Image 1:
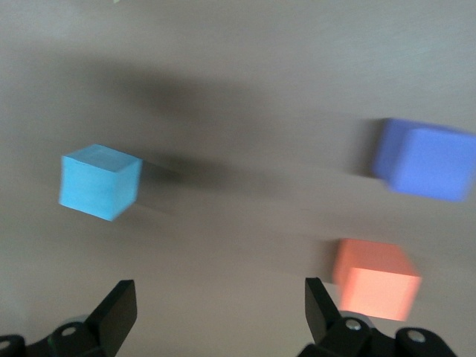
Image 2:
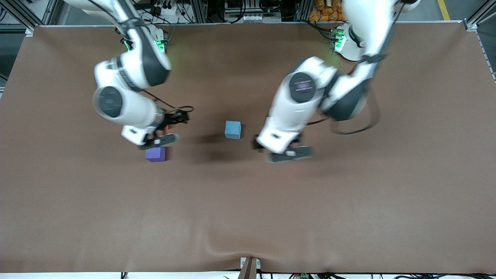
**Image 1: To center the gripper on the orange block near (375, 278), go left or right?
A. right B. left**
A.

